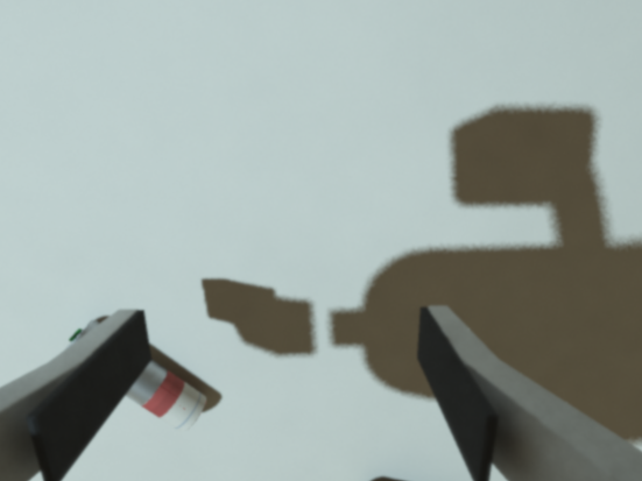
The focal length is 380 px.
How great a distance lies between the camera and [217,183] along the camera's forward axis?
11.7 centimetres

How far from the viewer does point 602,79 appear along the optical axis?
0.377 ft

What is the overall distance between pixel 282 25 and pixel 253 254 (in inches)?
2.68

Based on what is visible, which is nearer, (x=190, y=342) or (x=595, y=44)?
(x=595, y=44)

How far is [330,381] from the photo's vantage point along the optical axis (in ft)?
0.482

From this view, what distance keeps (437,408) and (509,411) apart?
0.102 meters

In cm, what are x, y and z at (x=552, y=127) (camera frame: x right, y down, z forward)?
(7.0, -3.4, 11.9)

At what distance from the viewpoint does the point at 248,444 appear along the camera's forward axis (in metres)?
0.156

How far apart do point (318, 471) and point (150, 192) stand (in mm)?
136

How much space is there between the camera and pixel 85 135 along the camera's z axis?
109 millimetres

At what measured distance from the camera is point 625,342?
150mm

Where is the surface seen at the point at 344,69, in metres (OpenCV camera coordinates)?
(0.006, -0.048, 0.109)

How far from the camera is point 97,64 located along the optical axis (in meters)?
0.103

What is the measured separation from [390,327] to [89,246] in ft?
0.353

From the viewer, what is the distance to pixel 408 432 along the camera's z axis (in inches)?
6.26

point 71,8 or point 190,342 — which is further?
point 190,342
